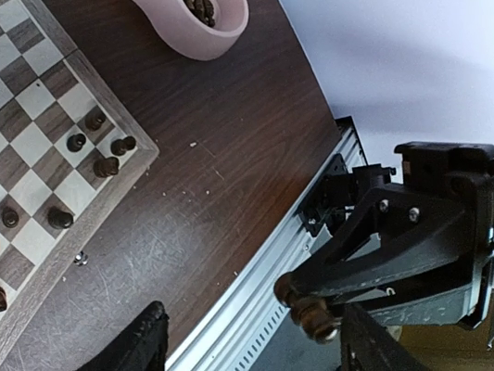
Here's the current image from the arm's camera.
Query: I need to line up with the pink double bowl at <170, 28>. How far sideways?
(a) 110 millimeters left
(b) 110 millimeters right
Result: (a) 110 millimeters left
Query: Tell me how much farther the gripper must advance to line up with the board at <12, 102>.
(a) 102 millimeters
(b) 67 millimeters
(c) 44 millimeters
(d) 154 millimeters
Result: (d) 154 millimeters
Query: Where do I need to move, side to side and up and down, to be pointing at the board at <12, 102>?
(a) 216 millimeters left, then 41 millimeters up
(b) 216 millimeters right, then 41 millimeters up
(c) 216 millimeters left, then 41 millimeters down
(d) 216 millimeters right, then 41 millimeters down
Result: (a) 216 millimeters left, then 41 millimeters up
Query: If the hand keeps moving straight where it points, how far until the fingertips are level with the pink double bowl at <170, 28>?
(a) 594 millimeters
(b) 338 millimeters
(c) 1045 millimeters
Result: (b) 338 millimeters
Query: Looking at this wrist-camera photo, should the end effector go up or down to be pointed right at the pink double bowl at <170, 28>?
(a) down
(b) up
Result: (b) up
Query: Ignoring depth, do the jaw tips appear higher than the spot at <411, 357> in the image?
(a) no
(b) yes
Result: (b) yes
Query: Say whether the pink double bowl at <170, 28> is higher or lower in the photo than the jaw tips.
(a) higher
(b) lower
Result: (a) higher
